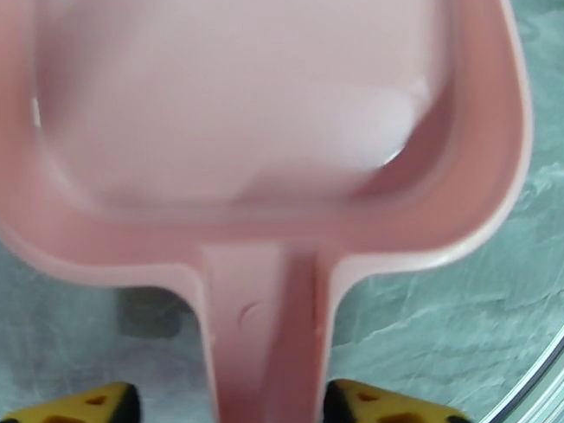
End effector frame, image vertical: up or down toward the pink dustpan at 244,104?
Options: up | down
Answer: up
tcp to the pink dustpan at 244,104 along the approach axis, how far
Options: 17 millimeters | 37 millimeters | 8 millimeters | 4 millimeters
Answer: 37 millimeters
